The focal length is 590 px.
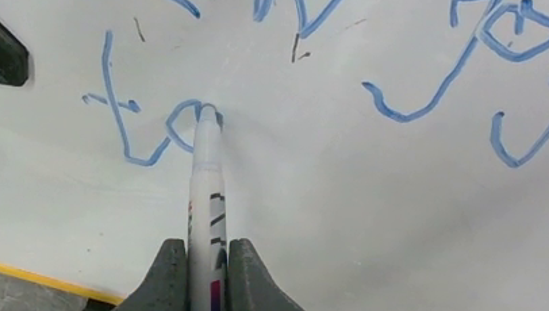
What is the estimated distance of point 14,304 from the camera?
0.273 metres

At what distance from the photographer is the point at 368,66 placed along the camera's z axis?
17.2cm

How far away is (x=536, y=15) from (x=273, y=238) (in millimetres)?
118

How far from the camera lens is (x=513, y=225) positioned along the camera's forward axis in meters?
0.211

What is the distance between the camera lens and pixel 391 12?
160 millimetres

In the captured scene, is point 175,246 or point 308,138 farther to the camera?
point 308,138

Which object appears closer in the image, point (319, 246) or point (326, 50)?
point (326, 50)

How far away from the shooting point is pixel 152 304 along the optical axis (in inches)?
3.78

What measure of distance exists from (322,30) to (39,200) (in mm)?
134

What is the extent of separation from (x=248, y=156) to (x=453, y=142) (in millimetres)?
66

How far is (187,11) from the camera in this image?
16.5 cm

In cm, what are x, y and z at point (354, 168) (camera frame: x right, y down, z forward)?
(2.6, 0.5, 19.9)

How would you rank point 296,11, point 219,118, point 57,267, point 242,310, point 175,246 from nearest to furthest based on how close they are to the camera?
1. point 242,310
2. point 175,246
3. point 296,11
4. point 219,118
5. point 57,267

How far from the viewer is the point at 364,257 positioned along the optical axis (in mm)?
231

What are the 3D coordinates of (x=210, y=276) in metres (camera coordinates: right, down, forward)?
(-0.014, 0.026, 0.124)

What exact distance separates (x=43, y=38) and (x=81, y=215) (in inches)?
3.23

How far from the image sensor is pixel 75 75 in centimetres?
18.3

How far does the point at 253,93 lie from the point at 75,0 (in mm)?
59

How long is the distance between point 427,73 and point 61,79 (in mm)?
113

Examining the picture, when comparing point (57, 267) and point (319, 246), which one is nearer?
point (319, 246)

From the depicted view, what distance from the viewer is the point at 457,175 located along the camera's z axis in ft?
0.650

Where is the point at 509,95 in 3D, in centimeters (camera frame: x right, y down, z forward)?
(6.7, -1.7, 17.5)

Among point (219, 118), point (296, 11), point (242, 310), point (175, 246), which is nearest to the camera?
point (242, 310)
